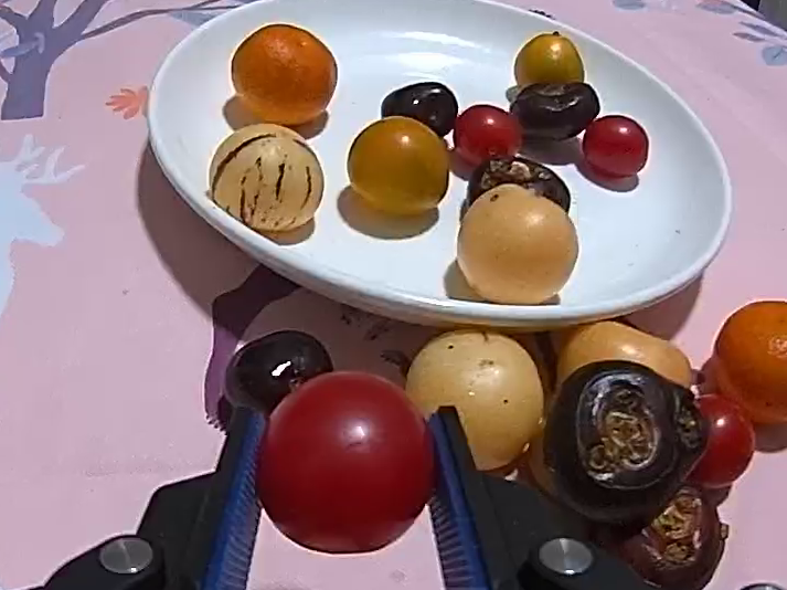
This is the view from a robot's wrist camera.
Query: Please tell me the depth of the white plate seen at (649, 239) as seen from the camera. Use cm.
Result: About 26.8 centimetres from the camera.
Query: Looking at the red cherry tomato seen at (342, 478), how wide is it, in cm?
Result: The red cherry tomato seen at (342, 478): about 2.9 centimetres.
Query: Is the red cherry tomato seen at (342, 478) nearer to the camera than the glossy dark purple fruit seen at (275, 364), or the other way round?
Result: That would be the red cherry tomato.
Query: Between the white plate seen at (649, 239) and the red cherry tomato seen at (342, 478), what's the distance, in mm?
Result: Close to 215 millimetres.
